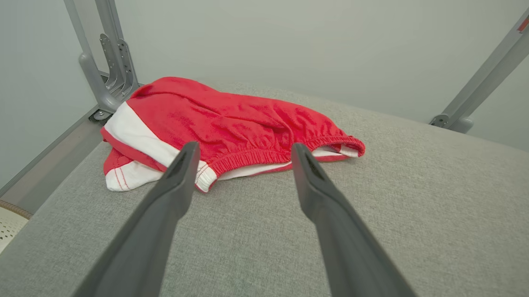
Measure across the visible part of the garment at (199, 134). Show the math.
Actual span ≈ 28.6 cm
Edges: (101, 133), (353, 137)
Span in pixels = √((353 - 101)² + (137 - 133)²) = 252 px
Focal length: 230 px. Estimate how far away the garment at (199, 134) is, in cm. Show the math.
Distance = focal length × actual span / span in pixels = 230 × 28.6 / 252 = 26.1 cm
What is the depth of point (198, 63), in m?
0.713
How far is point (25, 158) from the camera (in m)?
0.545
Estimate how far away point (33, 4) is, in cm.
46.9
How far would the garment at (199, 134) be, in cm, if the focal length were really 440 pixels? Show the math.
Distance = focal length × actual span / span in pixels = 440 × 28.6 / 252 = 49.9 cm
